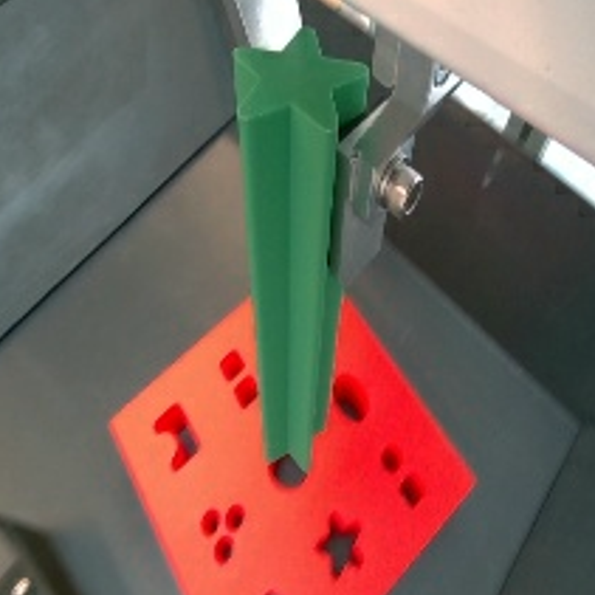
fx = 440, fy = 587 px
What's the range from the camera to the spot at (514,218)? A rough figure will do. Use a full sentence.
The range from the camera to the spot at (514,218) is 397 mm.
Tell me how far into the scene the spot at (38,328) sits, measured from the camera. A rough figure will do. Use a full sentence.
The distance between the camera and the spot at (38,328) comes out to 484 mm.
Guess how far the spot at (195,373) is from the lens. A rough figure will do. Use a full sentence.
From the look of it, the spot at (195,373) is 408 mm from the camera.
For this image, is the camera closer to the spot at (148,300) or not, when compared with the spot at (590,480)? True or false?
False.
